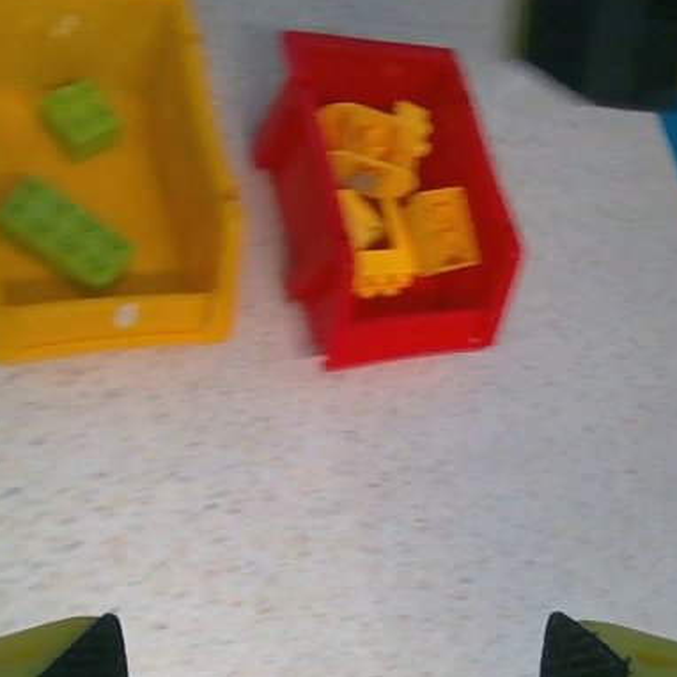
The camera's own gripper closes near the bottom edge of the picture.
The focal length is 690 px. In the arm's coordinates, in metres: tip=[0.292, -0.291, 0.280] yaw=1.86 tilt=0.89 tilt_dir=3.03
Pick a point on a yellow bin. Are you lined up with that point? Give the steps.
Yellow bin: pixel (20, 38)
Going straight down, the gripper lands at: (90, 635)
Offset right in the picture ≈ -0.074 m
Offset up in the picture ≈ 0.286 m
Picture right, in the arm's axes = (cos(yaw), sin(yaw)) = (cos(1.86), sin(1.86)) = (-0.285, 0.958)
Picture up, in the arm's axes = (-sin(yaw), cos(yaw)) = (-0.958, -0.285)
Move = offset right * picture right + offset up * picture up = -0.074 * (-0.285, 0.958) + 0.286 * (-0.958, -0.285) = (-0.253, -0.152) m
New position = tip + move = (0.292, -0.291) + (-0.253, -0.152) = (0.039, -0.443) m
Length of the move = sqrt((-0.253)^2 + (-0.152)^2) = 0.295 m
Lined up (within 0.02 m)? 0.295 >= 0.02, so no
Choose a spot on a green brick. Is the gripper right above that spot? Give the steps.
Green brick: pixel (84, 250)
Going straight down, the gripper lands at: (90, 635)
Offset right in the picture ≈ -0.027 m
Offset up in the picture ≈ 0.185 m
Picture right, in the arm's axes = (cos(yaw), sin(yaw)) = (cos(1.86), sin(1.86)) = (-0.285, 0.958)
Picture up, in the arm's axes = (-sin(yaw), cos(yaw)) = (-0.958, -0.285)
Move = offset right * picture right + offset up * picture up = -0.027 * (-0.285, 0.958) + 0.185 * (-0.958, -0.285) = (-0.170, -0.079) m
New position = tip + move = (0.292, -0.291) + (-0.170, -0.079) = (0.122, -0.370) m
Length of the move = sqrt((-0.170)^2 + (-0.079)^2) = 0.187 m
Lined up (within 0.02 m)? 0.187 >= 0.02, so no
